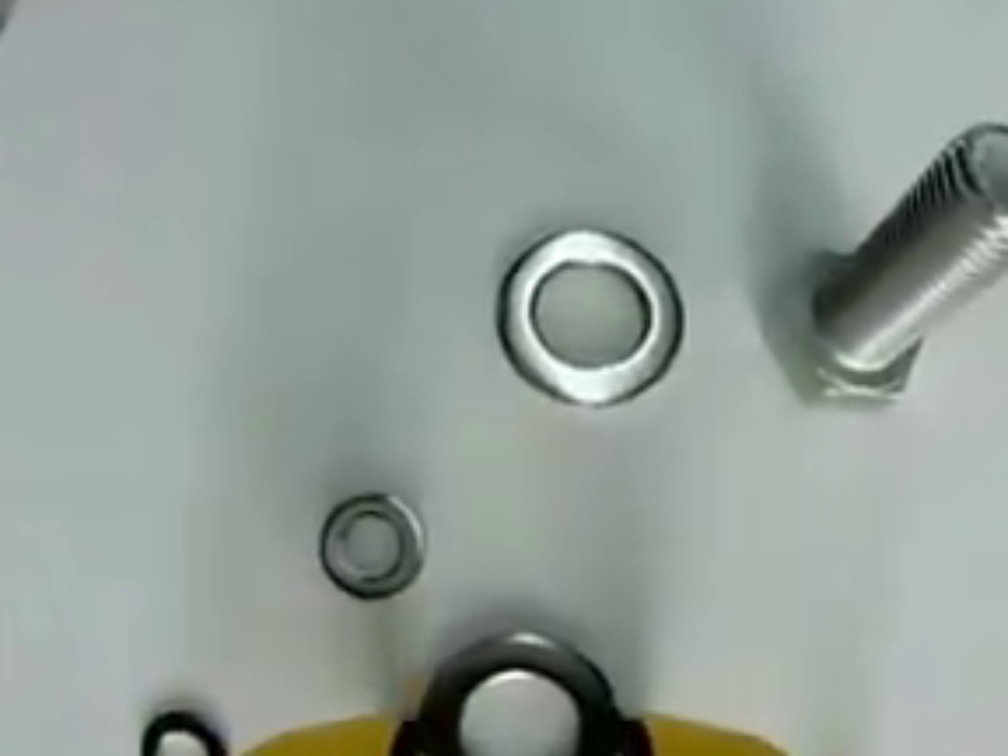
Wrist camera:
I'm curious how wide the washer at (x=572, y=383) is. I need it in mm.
My estimate is 35 millimeters.
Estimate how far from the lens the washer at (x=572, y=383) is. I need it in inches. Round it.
Somewhere near 5 inches.
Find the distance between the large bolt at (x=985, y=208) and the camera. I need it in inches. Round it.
Maybe 3 inches.
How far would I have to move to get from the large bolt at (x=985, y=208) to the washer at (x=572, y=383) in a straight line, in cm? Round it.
About 8 centimeters apart.
